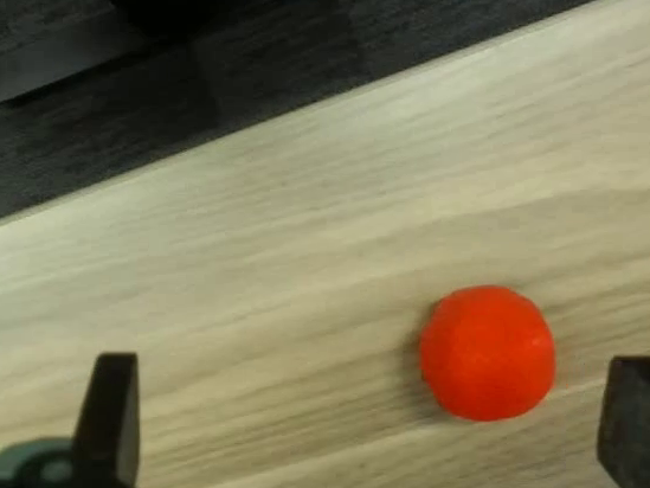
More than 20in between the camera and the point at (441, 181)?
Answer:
no
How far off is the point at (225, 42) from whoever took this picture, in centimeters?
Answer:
About 137.4cm.
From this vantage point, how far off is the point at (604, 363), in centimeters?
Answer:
Estimated at 32.7cm.
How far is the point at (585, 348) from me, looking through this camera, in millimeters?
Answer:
About 326mm from the camera.
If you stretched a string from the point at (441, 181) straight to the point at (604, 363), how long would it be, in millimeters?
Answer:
They're about 88mm apart.
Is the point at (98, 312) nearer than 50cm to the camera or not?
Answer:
yes
